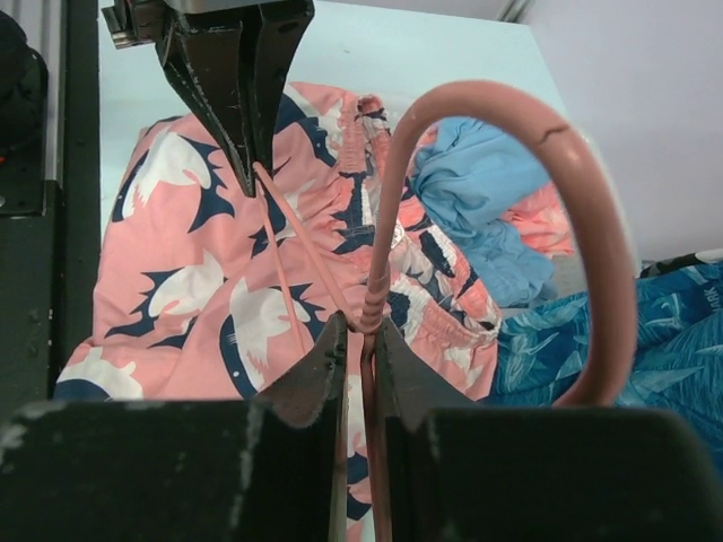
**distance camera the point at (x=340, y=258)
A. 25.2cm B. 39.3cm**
B.

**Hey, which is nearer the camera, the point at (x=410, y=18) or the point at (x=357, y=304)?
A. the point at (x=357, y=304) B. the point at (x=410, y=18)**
A.

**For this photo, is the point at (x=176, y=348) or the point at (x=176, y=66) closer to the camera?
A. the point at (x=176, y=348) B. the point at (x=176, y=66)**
B.

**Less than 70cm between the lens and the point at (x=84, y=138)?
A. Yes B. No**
A.

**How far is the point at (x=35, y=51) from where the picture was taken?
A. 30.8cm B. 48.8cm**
B.

